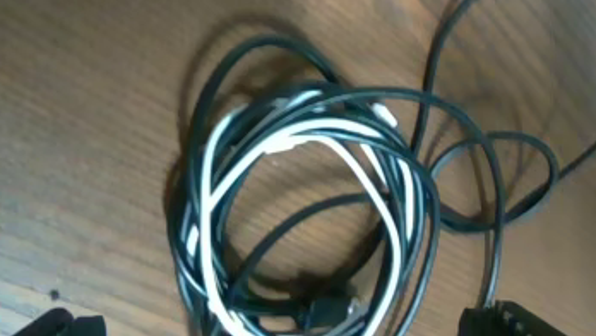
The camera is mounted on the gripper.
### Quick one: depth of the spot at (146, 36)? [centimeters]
I'd say 19.4 cm.

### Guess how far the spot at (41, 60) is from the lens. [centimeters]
Roughly 17.6 cm from the viewpoint.

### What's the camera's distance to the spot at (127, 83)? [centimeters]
The camera is 19.3 cm from the spot at (127, 83).

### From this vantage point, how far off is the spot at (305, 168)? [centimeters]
About 24.1 cm from the camera.

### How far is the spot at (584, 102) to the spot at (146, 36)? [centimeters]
28.8 cm or so.

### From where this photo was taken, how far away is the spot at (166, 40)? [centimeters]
Looks like 19.8 cm.

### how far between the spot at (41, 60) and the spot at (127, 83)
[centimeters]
My estimate is 2.9 cm.

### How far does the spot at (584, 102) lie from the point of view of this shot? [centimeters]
About 35.7 cm.

